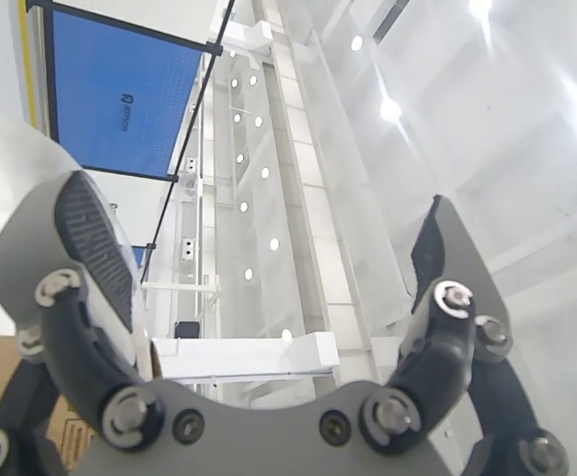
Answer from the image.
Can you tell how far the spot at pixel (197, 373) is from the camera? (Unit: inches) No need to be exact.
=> 222 in
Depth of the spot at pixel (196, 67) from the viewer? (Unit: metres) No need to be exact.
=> 2.27 m
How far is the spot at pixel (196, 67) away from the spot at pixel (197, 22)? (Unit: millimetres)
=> 332 mm
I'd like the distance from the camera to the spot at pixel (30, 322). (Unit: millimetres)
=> 79 mm
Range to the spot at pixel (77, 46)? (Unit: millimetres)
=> 2007 mm
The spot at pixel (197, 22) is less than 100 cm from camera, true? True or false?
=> false
